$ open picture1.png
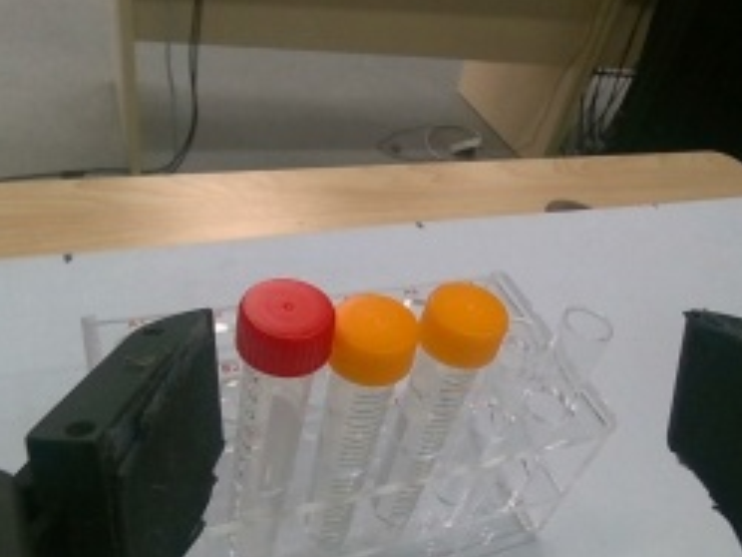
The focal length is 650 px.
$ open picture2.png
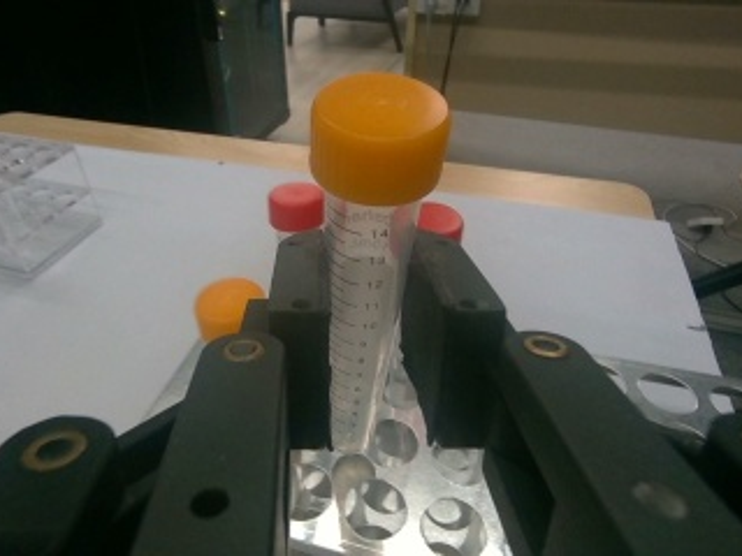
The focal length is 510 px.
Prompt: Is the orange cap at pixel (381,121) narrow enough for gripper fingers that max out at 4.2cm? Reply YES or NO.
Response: YES

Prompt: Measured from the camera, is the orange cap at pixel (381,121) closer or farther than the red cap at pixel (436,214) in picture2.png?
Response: closer

